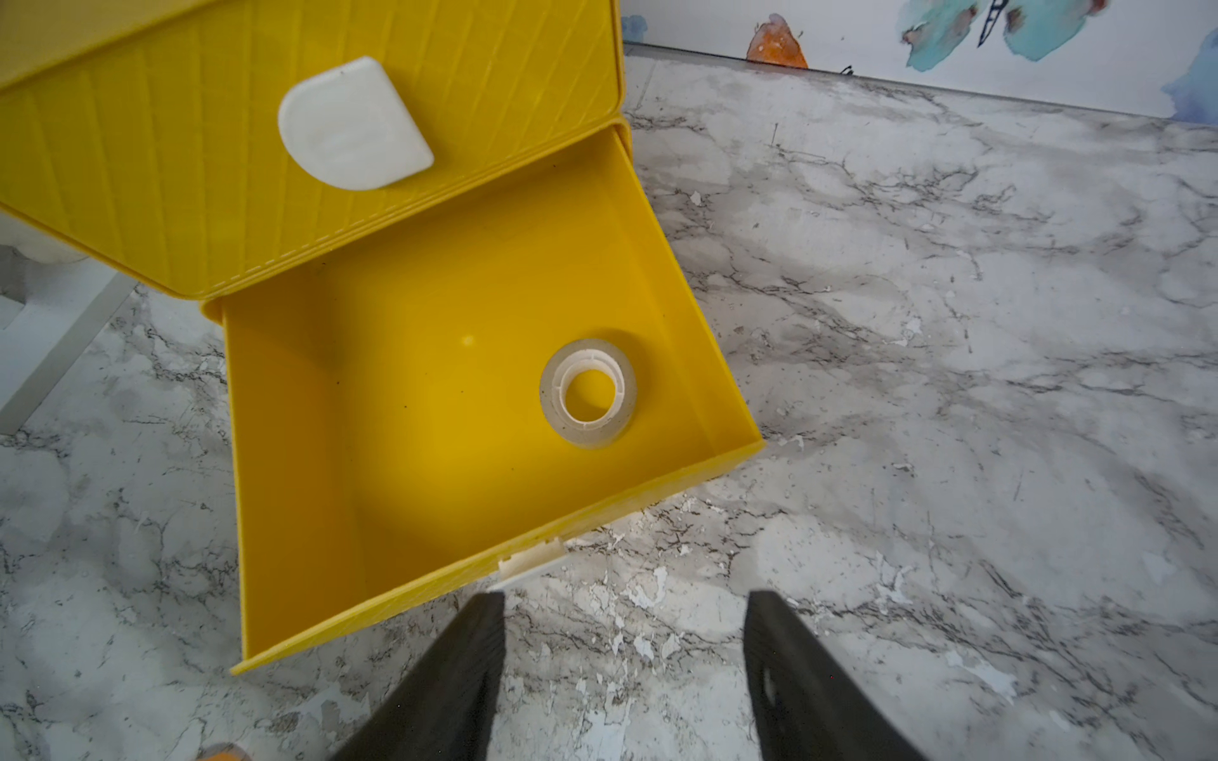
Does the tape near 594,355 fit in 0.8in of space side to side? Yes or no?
No
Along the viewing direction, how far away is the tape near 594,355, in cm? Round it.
Approx. 20cm
